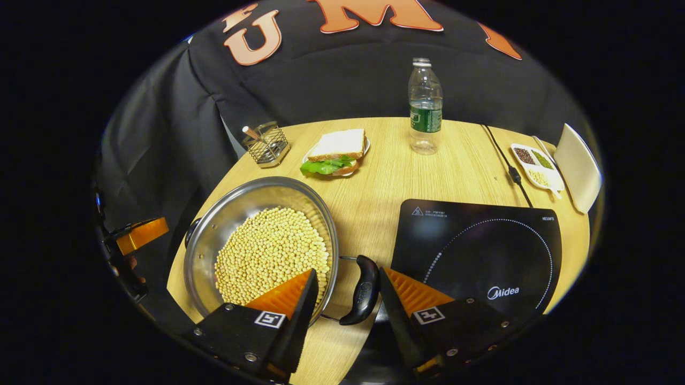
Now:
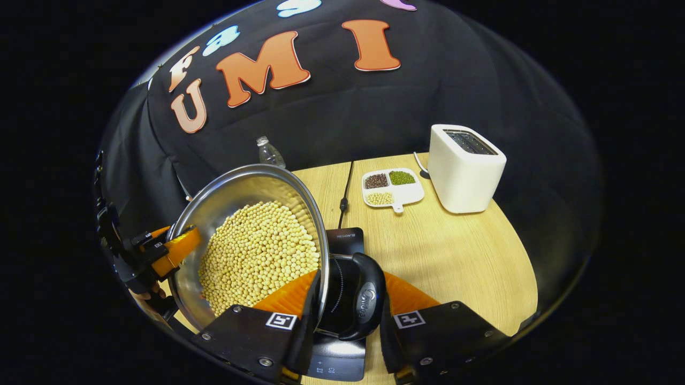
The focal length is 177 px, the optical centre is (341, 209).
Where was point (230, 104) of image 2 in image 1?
[325, 29]
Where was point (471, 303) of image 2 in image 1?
out of view
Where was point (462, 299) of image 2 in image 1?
out of view
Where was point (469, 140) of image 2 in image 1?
out of view
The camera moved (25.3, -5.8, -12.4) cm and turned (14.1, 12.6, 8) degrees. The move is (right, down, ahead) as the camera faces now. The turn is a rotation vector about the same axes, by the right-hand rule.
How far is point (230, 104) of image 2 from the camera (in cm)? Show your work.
Match in image 1: (325, 29)
Lens distortion: too large to triangulate
Depth ≈ 46.9 cm
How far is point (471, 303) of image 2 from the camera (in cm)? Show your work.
Match in image 1: out of view, so can't triangulate
Depth ≈ 20.7 cm
